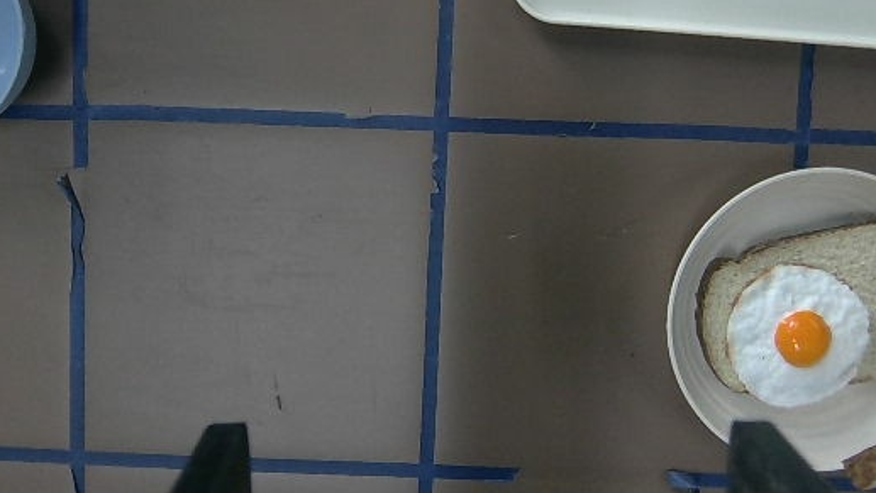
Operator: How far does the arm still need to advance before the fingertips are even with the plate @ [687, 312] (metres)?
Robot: about 0.346 metres
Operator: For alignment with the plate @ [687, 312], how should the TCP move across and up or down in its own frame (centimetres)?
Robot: right by 15.8 centimetres, then down by 8.1 centimetres
